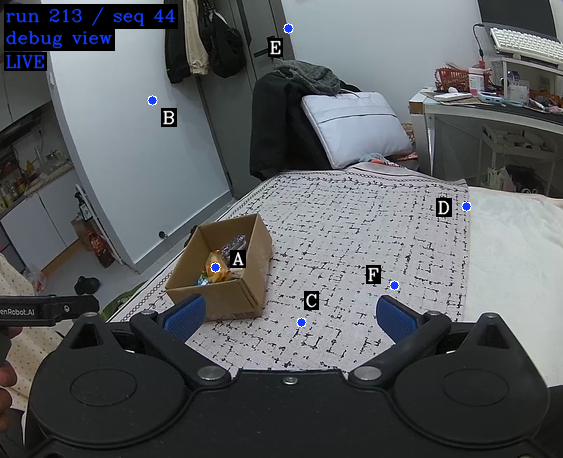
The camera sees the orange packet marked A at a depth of 460 mm.
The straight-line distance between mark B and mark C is 1532 mm.
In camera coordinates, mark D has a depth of 513 mm.
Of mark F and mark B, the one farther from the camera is mark B.
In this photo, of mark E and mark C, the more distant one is mark E.
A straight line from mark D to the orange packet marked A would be 564 mm long.
